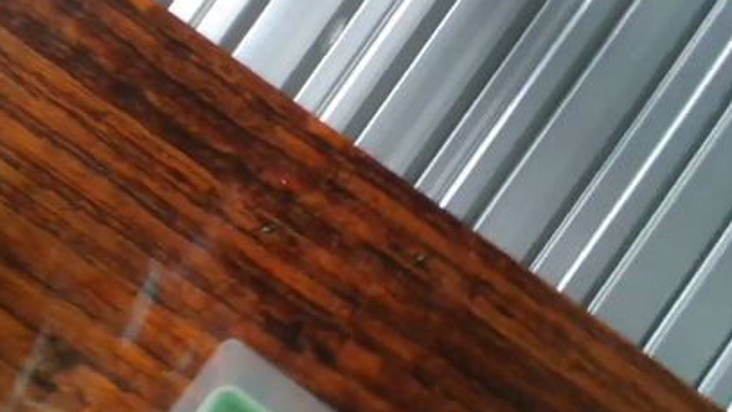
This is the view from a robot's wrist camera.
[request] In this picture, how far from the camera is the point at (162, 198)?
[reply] approx. 41.7 cm
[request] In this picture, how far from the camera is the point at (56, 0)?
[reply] approx. 40.8 cm
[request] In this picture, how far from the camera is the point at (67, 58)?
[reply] approx. 40.9 cm
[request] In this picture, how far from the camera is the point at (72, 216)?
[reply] approx. 41.0 cm
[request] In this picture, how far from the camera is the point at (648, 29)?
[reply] approx. 46.1 cm
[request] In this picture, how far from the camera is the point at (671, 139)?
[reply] approx. 46.4 cm
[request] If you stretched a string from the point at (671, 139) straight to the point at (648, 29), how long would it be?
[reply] approx. 6.2 cm
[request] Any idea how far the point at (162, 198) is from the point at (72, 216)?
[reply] approx. 4.7 cm
